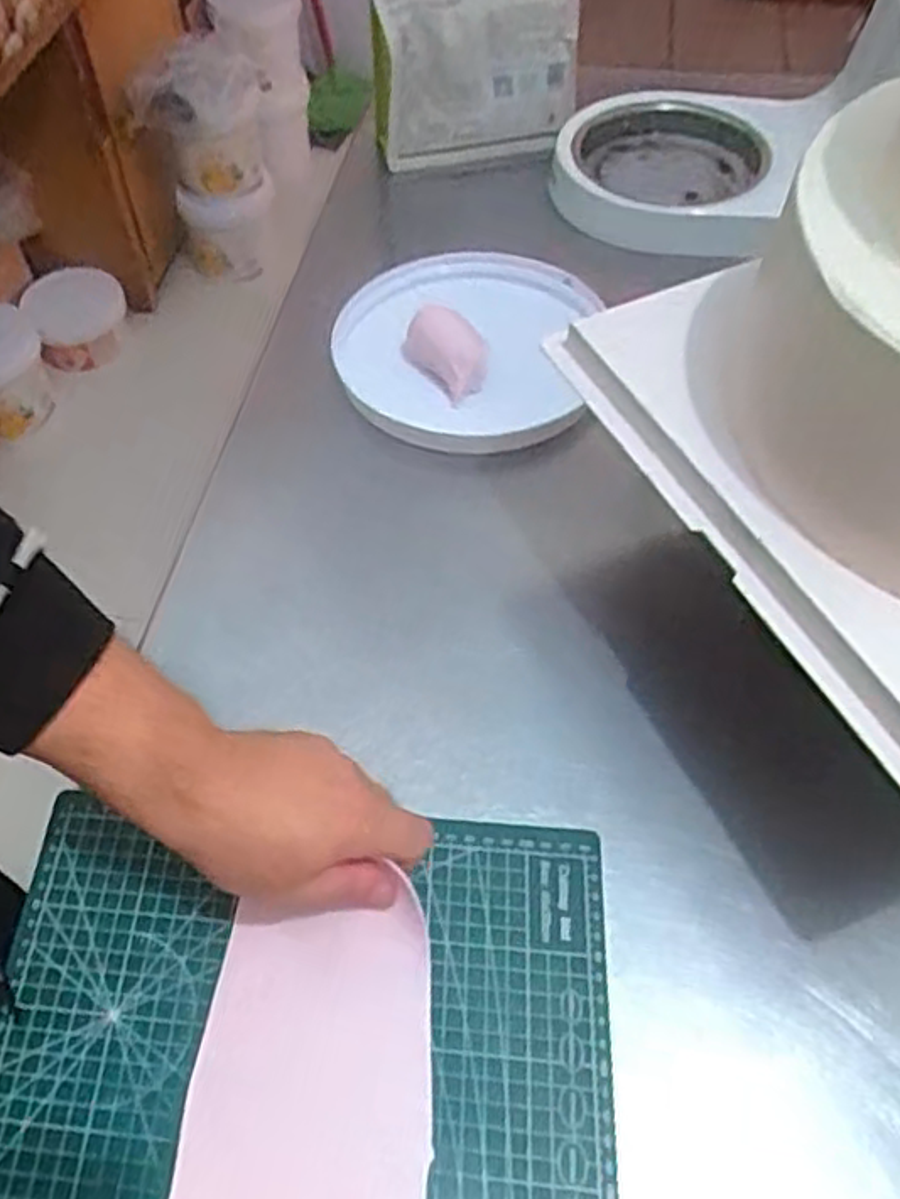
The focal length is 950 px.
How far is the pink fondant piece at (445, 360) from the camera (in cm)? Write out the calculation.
Endpoints: (411, 319), (482, 384)
Physical size ≈ 7.2 cm
Size in the image = sqrt((482 - 411)^2 + (384 - 319)^2) = 96 px
Depth = focal length * physical size / size in the image = 950 * 7.2 / 96 = 71.2 cm
